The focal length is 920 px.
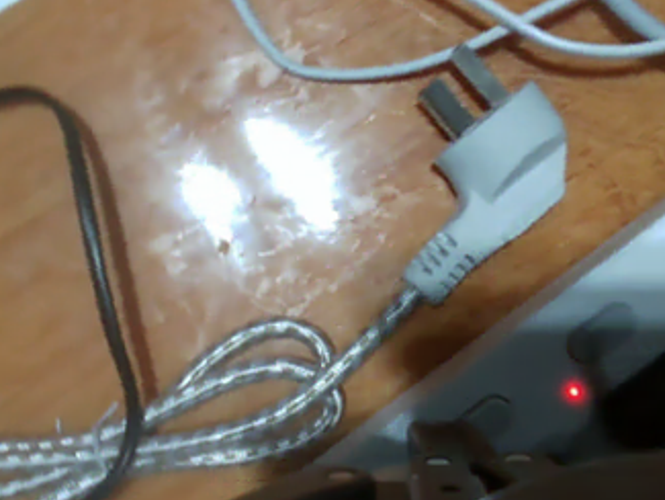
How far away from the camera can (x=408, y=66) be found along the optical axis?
282 millimetres

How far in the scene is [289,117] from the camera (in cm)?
29.4

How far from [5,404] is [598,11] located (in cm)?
22.5

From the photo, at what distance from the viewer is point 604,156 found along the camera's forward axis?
0.962ft

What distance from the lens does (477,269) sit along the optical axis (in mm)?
294

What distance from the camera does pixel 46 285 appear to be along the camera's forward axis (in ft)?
0.967

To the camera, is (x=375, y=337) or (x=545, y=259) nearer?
(x=375, y=337)

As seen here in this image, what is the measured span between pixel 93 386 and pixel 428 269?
0.114 metres

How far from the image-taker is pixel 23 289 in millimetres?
295

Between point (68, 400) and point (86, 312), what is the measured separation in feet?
0.094

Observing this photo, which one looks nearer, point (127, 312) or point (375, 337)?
point (375, 337)

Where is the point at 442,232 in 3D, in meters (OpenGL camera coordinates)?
(0.032, 0.005, -0.272)

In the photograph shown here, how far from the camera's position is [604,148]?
29.3cm

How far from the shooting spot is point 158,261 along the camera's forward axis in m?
0.294

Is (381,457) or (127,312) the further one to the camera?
(127,312)

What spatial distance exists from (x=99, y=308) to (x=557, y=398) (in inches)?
5.22

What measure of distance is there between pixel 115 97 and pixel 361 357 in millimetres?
115

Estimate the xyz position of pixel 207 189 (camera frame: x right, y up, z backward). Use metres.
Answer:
(-0.040, 0.019, -0.294)

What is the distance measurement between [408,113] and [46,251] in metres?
0.124

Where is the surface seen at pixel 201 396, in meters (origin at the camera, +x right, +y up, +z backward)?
(-0.040, -0.045, -0.281)

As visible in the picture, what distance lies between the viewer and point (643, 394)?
25.2 cm
